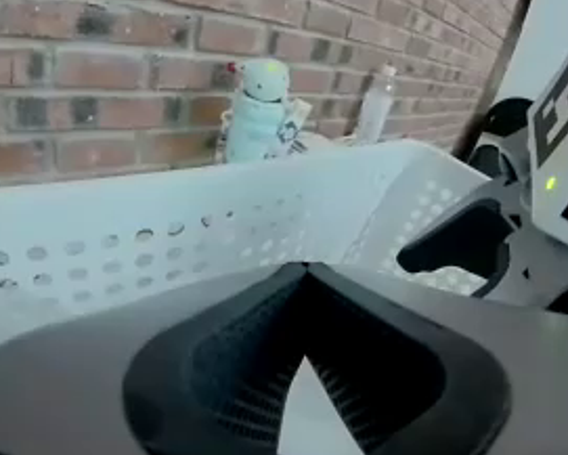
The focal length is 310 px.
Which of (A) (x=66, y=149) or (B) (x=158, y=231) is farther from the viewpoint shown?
(A) (x=66, y=149)

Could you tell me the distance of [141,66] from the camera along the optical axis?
35.2 centimetres

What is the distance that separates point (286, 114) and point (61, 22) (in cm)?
29.4

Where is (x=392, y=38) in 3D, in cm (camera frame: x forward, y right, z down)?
(59.6, 25.0, -41.1)

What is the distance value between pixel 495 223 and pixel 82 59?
1.440ft

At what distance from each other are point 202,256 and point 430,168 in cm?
20.9

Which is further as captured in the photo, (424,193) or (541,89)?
(541,89)

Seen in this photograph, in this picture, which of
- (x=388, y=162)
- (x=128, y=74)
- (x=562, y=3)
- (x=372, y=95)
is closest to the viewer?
(x=388, y=162)

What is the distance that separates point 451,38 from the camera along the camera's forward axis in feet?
2.461

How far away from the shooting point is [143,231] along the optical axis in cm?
14.7

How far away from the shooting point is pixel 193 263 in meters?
0.182

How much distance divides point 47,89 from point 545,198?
0.454 meters

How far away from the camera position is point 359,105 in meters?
0.680

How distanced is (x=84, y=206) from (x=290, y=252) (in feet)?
0.481

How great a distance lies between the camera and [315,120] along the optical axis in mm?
622

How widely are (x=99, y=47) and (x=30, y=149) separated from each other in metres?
0.161

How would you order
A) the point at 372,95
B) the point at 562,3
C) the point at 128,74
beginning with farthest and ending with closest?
the point at 562,3 → the point at 372,95 → the point at 128,74

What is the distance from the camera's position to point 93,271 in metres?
0.144

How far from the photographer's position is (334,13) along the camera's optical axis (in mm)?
461

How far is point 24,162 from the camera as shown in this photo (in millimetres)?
347

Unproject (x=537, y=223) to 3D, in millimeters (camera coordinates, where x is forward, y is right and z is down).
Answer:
(96, 87, 5)

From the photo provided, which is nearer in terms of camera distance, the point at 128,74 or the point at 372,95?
the point at 128,74

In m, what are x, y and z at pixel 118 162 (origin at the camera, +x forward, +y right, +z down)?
(0.431, -0.241, -0.082)
